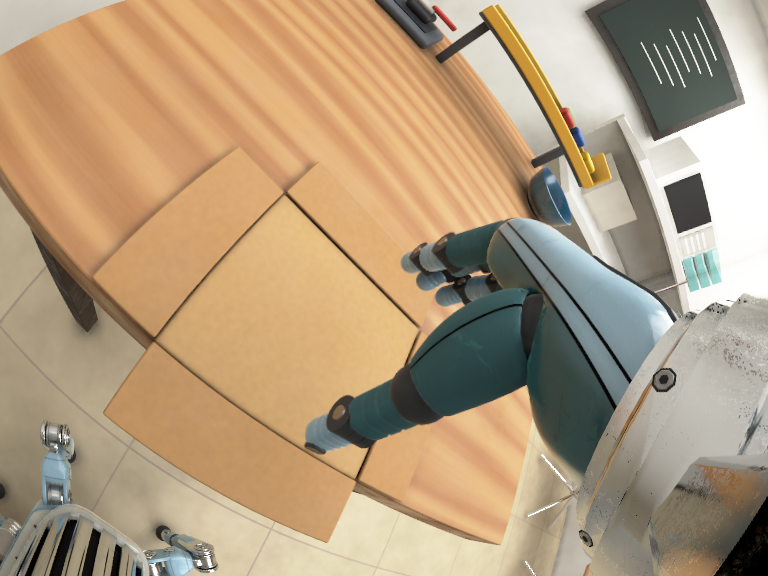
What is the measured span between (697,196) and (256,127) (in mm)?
2670

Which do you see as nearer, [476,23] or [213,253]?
[213,253]

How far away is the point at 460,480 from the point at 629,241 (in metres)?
3.25

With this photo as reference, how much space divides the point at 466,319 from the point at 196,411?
0.16 m

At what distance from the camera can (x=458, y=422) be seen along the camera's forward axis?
31.5cm

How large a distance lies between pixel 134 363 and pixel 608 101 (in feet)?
10.59

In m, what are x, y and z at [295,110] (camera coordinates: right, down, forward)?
(-0.079, -0.158, 0.281)

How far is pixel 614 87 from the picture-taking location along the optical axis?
78.56 inches

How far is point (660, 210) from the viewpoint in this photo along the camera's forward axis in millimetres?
1677

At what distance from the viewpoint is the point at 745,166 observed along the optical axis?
1.76 m

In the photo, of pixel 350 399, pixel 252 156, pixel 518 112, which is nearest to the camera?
pixel 350 399

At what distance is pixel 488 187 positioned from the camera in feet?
1.65

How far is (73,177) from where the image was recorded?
0.477ft

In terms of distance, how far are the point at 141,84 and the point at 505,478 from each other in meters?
0.51

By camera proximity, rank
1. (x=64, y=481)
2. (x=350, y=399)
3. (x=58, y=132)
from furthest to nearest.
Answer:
1. (x=64, y=481)
2. (x=58, y=132)
3. (x=350, y=399)

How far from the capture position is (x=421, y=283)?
18.7 cm

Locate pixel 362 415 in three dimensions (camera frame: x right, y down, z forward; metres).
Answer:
(-0.007, 0.039, 0.102)

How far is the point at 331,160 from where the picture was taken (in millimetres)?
294

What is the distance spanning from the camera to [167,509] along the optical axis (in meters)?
0.71

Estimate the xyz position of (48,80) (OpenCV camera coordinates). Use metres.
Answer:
(-0.229, -0.142, 0.132)

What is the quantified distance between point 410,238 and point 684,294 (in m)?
2.75

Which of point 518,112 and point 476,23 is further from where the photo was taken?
point 518,112

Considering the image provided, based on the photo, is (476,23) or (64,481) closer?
(64,481)
